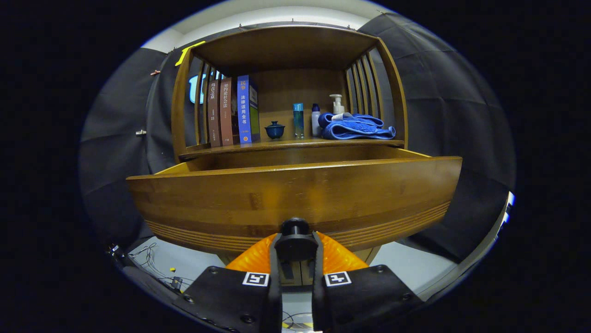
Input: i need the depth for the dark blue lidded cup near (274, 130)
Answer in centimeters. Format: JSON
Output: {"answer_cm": 53.7}
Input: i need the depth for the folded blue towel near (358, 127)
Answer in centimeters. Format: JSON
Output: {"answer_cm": 33.6}
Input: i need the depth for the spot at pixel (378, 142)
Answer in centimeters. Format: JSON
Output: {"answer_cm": 30.7}
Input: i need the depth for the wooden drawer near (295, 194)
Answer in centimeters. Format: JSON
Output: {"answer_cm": 13.4}
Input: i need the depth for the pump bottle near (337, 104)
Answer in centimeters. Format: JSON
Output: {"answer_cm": 53.1}
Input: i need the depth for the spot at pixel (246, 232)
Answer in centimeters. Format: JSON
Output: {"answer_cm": 14.3}
